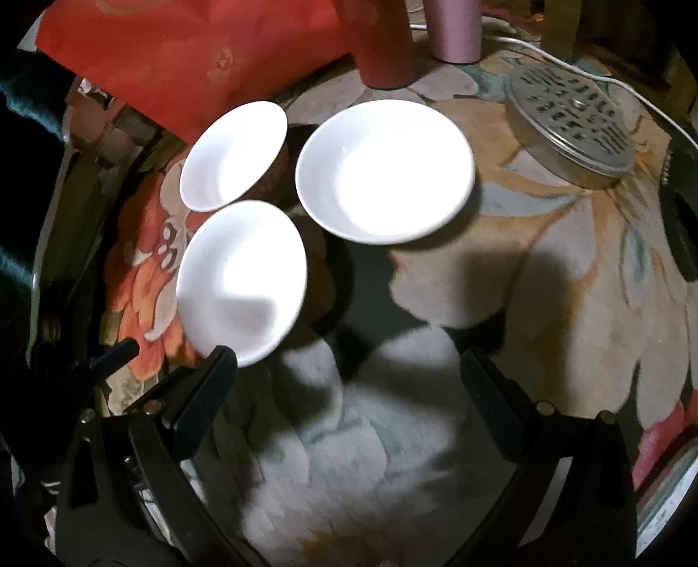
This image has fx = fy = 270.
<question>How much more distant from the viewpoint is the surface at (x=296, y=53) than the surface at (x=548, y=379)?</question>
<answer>It's 66 millimetres deeper.</answer>
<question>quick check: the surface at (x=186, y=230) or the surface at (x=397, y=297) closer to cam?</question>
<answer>Should be the surface at (x=397, y=297).</answer>
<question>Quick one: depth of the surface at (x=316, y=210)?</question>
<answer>Close to 156 millimetres.</answer>
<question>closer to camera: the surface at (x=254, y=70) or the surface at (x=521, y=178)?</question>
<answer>The surface at (x=521, y=178) is nearer the lens.</answer>
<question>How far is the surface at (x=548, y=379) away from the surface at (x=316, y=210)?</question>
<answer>Looks like 189 millimetres.</answer>
